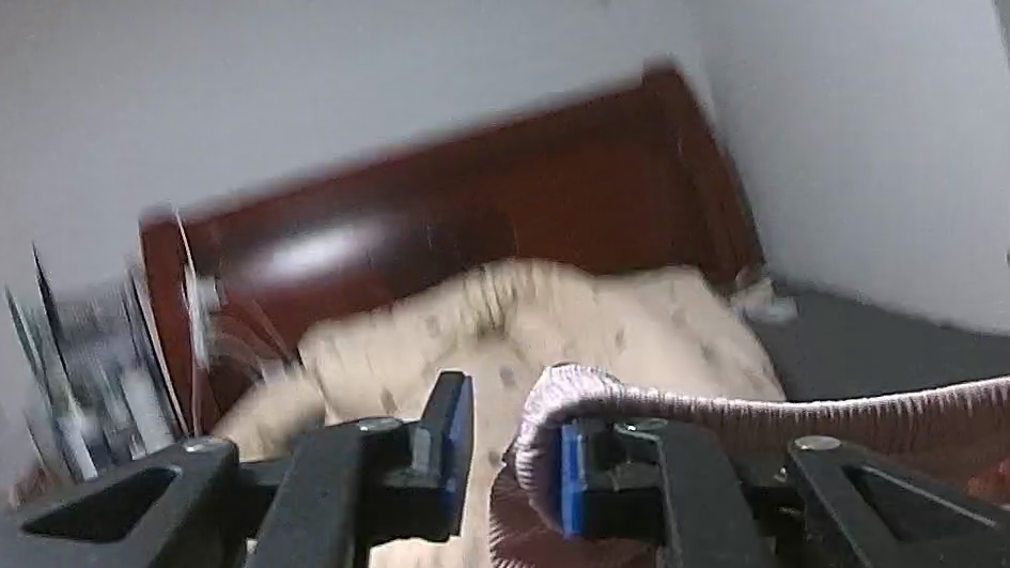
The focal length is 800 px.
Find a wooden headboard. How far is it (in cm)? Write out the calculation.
Pixel: (617, 180)
Endpoints: (157, 330), (730, 165)
Size in pixels = √((730 − 157)² + (330 − 165)²) = 596 px
Actual size ≈ 146.7 cm
Depth = focal length × actual size / size in pixels = 800 × 146.7 / 596 = 196.9 cm
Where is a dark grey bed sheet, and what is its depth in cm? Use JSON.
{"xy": [843, 349], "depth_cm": 130.1}
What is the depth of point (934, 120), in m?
1.176
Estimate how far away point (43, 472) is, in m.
1.765
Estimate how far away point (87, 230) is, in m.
1.876
